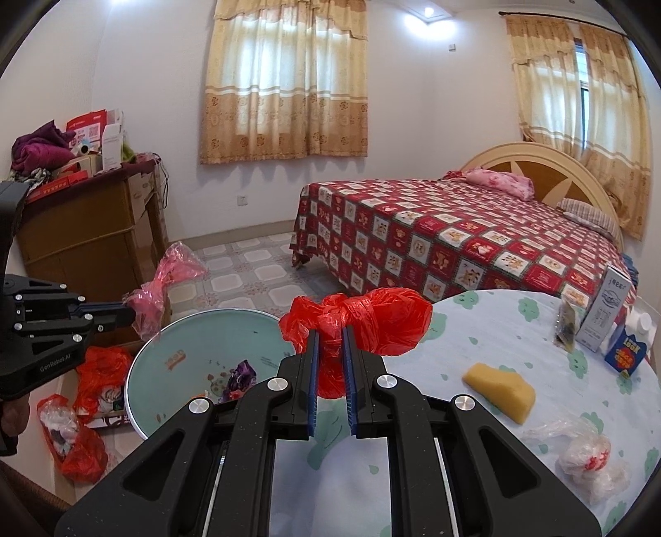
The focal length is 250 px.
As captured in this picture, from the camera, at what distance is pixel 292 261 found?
167.4 cm

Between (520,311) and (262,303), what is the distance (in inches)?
48.15

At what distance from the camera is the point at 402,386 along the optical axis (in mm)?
72

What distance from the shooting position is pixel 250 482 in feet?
0.13

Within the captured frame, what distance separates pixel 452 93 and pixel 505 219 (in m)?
2.29

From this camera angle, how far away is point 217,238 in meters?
2.00

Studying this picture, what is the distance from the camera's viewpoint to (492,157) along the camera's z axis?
1.99 m

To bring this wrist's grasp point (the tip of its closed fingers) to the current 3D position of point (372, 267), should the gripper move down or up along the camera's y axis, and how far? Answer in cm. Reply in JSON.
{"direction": "up", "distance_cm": 5.4}

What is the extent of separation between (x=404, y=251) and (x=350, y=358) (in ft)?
2.52

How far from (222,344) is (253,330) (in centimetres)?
6.0

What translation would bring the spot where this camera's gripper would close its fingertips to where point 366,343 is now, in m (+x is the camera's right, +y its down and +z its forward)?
(0.019, 0.001, -0.002)

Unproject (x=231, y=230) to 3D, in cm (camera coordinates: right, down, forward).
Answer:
(-80.6, -34.9, 205.0)

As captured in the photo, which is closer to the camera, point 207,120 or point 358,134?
point 207,120

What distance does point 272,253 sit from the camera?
1890 millimetres

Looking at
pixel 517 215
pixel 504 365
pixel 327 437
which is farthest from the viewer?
pixel 517 215

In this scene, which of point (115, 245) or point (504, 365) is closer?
point (504, 365)

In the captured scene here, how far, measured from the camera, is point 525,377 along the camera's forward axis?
208mm

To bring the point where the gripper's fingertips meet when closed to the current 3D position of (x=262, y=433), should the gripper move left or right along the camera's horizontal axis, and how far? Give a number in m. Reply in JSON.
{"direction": "left", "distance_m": 0.018}

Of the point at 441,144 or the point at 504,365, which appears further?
the point at 441,144

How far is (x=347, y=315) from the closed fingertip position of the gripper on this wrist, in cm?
1.7

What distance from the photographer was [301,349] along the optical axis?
128mm

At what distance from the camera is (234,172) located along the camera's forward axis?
6.026 feet

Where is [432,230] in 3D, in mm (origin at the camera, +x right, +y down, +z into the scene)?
(310, -120, 697)

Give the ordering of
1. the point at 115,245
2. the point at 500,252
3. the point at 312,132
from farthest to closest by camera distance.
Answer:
the point at 312,132 > the point at 115,245 > the point at 500,252

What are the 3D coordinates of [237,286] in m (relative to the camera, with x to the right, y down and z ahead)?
(-0.541, 0.091, 1.480)

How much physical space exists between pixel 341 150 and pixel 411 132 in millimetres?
978

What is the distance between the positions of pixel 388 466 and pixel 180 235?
2138mm
